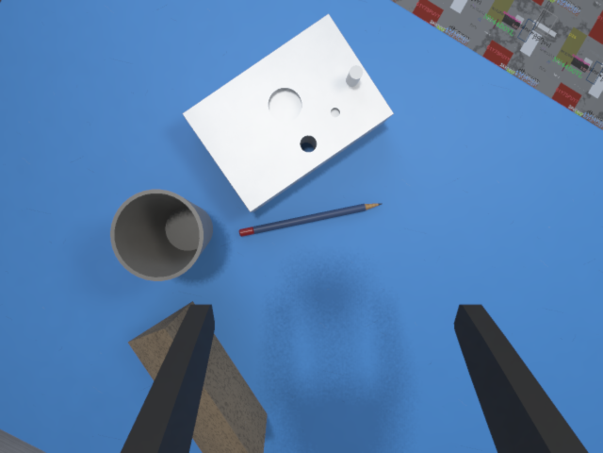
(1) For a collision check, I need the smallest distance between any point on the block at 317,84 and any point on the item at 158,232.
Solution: 3.5 cm
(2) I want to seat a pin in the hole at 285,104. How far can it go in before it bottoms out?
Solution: 0.8 cm
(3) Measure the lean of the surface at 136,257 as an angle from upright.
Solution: 7 degrees
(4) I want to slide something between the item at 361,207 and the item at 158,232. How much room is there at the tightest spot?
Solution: 2.6 cm
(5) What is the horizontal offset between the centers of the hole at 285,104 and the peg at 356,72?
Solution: 6.4 cm
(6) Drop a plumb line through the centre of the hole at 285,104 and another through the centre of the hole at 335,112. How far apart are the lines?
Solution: 4.6 cm
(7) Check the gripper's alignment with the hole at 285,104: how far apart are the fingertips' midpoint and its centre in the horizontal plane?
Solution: 13.3 cm
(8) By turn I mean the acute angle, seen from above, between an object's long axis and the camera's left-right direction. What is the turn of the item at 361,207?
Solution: 12 degrees
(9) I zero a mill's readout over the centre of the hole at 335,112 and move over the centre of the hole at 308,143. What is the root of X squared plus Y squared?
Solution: 3.7 cm
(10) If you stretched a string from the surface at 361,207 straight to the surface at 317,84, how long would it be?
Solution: 12.3 cm
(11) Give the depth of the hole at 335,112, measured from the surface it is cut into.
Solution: 0.6 cm
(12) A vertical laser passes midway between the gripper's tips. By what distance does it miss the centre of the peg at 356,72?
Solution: 15.9 cm
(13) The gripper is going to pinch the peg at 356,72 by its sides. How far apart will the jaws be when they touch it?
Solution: 1.2 cm
